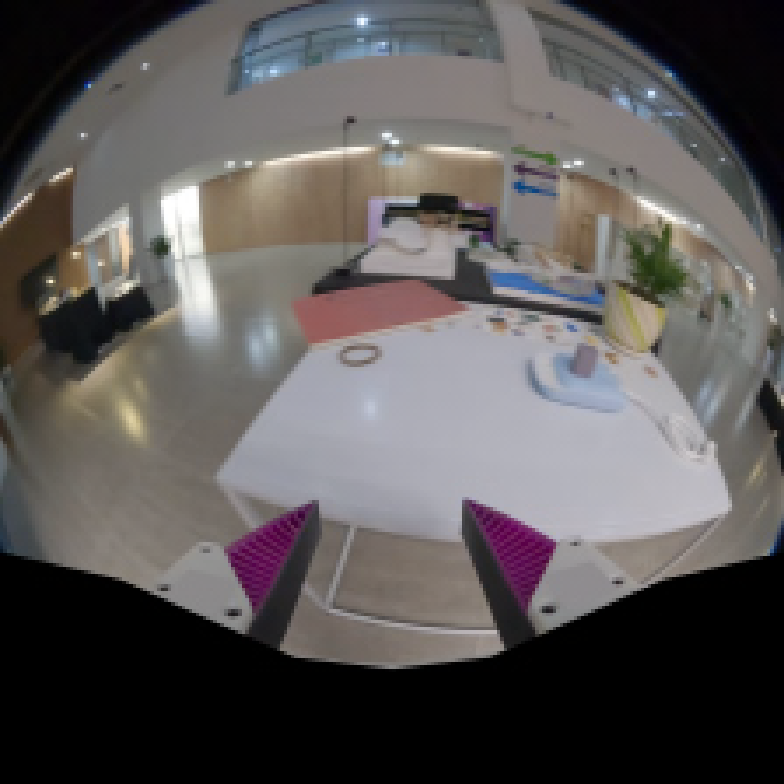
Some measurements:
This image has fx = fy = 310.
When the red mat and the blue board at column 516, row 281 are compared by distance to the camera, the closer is the red mat.
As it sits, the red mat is 2.0 cm tall.
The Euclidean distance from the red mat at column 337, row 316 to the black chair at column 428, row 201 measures 362.3 cm.
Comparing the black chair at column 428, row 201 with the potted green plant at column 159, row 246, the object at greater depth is the potted green plant.
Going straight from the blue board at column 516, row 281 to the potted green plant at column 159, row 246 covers 610.0 cm.
